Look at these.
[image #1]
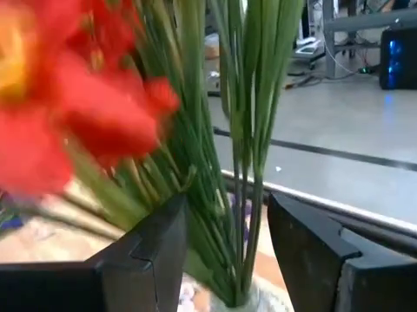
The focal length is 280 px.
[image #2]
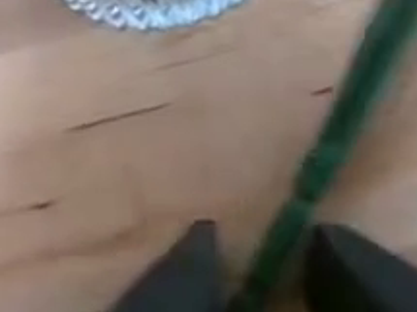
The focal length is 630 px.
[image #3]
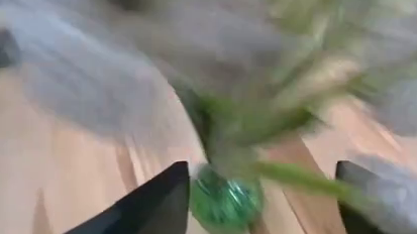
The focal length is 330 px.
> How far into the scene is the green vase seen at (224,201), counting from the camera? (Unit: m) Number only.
0.266
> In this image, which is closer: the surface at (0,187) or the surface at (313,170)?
surface at (313,170)
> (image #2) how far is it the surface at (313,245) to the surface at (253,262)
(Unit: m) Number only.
0.010
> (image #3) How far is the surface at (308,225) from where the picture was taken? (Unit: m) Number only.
0.286
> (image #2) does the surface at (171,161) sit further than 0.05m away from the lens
yes
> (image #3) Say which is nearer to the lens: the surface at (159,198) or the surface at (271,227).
surface at (159,198)
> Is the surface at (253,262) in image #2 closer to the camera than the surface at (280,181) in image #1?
yes
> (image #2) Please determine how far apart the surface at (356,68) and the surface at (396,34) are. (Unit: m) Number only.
0.010
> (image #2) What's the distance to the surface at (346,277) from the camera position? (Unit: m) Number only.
0.087
